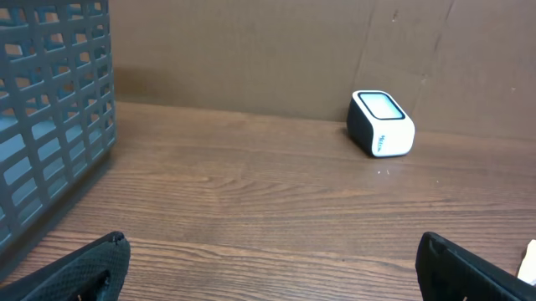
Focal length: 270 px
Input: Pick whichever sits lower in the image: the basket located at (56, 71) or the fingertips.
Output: the fingertips
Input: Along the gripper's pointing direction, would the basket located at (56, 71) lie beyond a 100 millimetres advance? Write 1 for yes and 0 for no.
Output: 1
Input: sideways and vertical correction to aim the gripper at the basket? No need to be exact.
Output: 208 millimetres to the left, 26 millimetres up
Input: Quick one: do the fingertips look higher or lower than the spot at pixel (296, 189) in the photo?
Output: lower
